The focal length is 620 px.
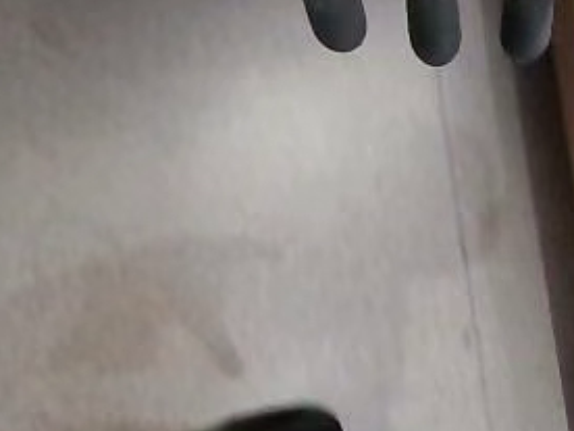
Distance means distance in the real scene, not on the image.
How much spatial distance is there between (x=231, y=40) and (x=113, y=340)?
0.318 meters

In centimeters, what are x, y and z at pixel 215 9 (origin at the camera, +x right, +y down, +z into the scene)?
(-7.2, -21.8, 68.7)

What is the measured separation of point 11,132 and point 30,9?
127 mm

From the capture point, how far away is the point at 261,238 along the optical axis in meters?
0.659

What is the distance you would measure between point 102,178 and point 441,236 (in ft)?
1.126

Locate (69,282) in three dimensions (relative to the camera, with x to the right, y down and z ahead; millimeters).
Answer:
(-197, 62, 670)

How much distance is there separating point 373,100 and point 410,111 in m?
0.042

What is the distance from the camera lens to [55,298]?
669 millimetres

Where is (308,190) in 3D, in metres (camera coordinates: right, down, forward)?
(0.024, -0.026, 0.660)

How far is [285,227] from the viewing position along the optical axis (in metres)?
0.659

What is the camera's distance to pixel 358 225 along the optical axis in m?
0.646

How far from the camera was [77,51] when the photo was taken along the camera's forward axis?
69.5cm

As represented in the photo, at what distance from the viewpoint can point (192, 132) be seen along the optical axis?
68.4cm

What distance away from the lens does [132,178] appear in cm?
68.3

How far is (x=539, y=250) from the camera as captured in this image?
600 millimetres

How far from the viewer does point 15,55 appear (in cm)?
70.1

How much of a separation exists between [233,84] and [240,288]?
21.2 centimetres

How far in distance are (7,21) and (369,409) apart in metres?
0.530
